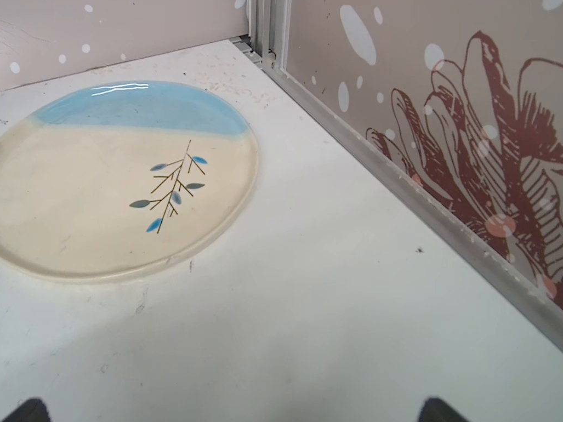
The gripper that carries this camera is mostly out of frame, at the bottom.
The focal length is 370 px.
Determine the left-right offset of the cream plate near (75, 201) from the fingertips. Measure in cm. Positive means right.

-11.2

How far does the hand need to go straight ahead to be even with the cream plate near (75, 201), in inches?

6.7

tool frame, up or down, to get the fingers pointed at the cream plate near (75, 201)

down

